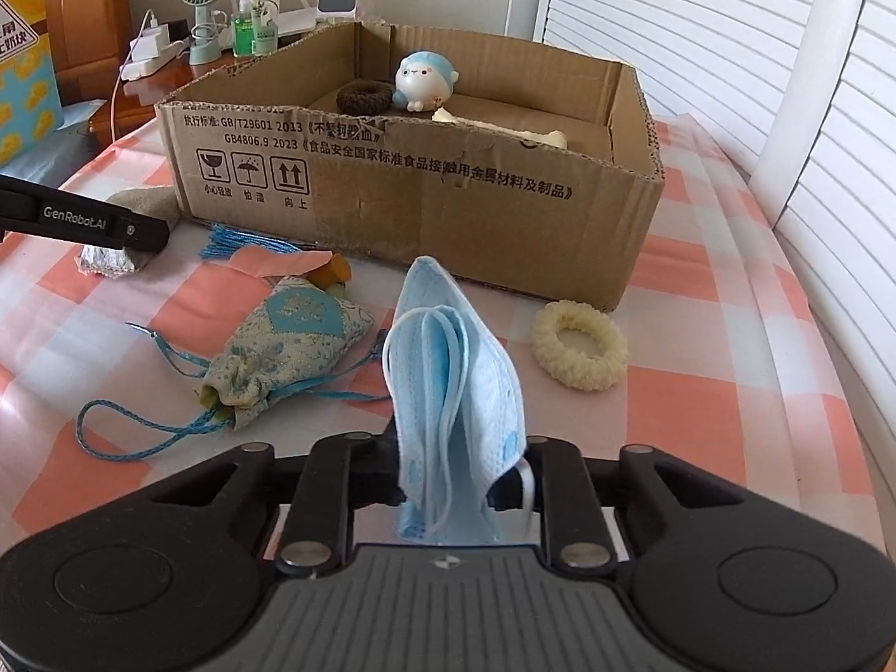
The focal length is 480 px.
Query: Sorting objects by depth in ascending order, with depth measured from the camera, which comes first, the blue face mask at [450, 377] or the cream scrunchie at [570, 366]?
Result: the blue face mask
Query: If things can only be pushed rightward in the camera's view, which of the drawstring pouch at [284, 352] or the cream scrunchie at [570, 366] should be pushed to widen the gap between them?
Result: the cream scrunchie
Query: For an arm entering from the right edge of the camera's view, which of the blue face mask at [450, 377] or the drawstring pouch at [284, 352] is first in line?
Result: the blue face mask
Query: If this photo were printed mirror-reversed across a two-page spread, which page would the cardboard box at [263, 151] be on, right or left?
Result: right
